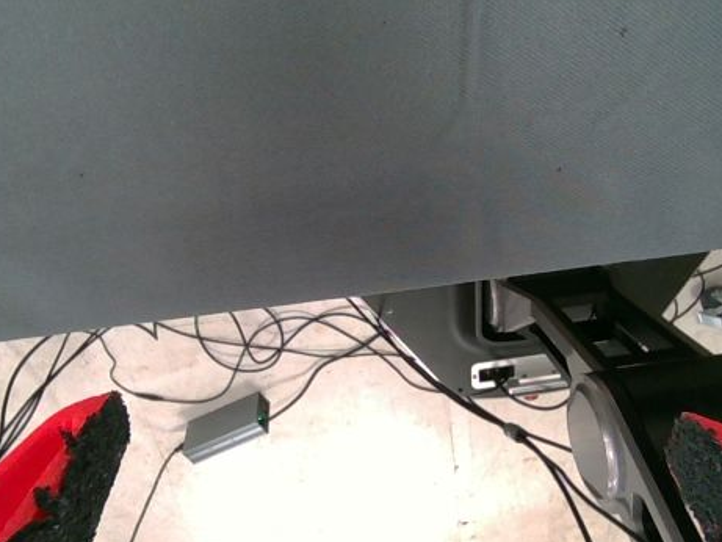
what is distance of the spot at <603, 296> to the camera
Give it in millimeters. 807
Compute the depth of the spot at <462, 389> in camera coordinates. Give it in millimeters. 1034
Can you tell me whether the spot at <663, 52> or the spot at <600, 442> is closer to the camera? spot at <663, 52>
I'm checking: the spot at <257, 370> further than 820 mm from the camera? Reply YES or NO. YES
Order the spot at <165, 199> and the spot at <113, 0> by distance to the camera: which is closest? spot at <113, 0>
